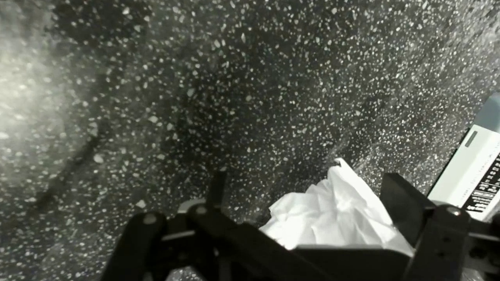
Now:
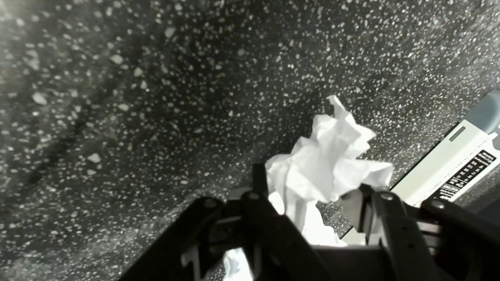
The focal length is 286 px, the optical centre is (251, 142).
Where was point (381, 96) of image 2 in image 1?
[381, 115]
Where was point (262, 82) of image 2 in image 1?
[270, 119]
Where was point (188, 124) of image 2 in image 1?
[214, 164]
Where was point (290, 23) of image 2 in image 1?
[284, 68]
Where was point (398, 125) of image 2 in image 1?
[408, 139]
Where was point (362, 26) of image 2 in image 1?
[346, 60]
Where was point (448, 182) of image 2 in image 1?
[478, 188]
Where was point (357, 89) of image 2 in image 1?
[357, 113]
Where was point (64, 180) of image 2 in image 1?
[118, 226]
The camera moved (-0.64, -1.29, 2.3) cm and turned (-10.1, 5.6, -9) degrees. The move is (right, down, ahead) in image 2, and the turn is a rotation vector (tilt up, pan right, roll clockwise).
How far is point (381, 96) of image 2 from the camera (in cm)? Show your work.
Same point in image 1: (381, 115)
Lens distortion: small
Without the rotation = (381, 115) rotated by (10.1, -5.6, 9) degrees = (358, 84)
Disparity in x = 358 - 381 = -23 px
Pixels from centre = 358 - 251 = 107 px
Depth = (focal length * move right - pixels from centre * move ahead) / disparity = (286 * (-0.64) - 107 * 2.3) / (-23) = (-183.04 - 246.1) / (-23) = -429.14 / (-23) = 18.7 cm
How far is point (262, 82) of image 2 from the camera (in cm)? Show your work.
Same point in image 1: (270, 119)
Lens distortion: small
Without the rotation = (270, 119) rotated by (10.1, -5.6, 9) degrees = (250, 68)
Disparity in y = 68 - 82 = -14 px
Pixels from centre = 68 - 142 = -74 px
Depth = (focal length * move down - pixels from centre * move ahead) / disparity = (286 * (-1.29) - (-74) * 2.3) / (-14) = (-368.94 - (-170.2)) / (-14) = -198.74 / (-14) = 14.2 cm
